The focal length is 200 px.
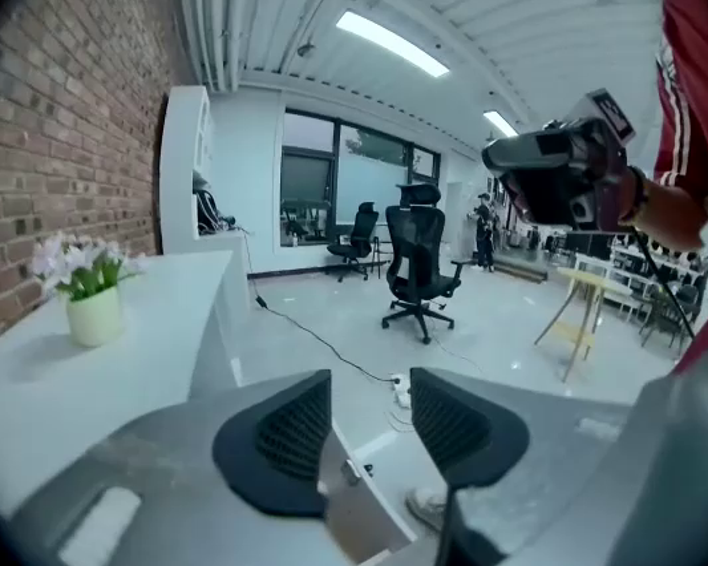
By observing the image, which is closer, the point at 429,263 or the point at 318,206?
the point at 429,263

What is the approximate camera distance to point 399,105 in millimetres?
2550

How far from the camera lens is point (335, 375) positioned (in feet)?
3.88

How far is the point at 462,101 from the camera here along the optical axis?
205.4 centimetres

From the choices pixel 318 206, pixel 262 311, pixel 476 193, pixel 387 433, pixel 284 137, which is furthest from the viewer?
pixel 476 193

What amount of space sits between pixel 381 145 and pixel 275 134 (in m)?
1.96

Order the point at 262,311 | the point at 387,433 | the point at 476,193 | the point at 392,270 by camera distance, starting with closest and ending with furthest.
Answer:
the point at 387,433 → the point at 392,270 → the point at 262,311 → the point at 476,193

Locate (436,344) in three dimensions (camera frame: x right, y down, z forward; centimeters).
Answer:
(64.5, 49.7, 148.6)

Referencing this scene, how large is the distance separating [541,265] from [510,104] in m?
3.32

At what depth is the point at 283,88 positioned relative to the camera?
192.1 centimetres

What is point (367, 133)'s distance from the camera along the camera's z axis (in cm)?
300.2

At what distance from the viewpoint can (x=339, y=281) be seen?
111.86 inches

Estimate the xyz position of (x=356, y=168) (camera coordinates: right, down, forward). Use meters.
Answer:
(0.031, -1.997, 3.154)

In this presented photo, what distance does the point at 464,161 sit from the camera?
12.795 feet

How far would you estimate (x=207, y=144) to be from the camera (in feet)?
4.60

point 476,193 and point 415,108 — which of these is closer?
point 415,108

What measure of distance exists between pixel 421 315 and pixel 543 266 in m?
3.83

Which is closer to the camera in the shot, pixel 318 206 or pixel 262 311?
pixel 262 311

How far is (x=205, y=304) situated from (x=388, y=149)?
4017mm

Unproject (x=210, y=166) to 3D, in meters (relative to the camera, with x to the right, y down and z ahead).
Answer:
(-1.586, -1.234, 1.728)

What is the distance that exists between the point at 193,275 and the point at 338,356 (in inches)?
40.37

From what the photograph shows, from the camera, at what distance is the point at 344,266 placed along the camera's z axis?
342.1 cm

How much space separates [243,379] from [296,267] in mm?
2152
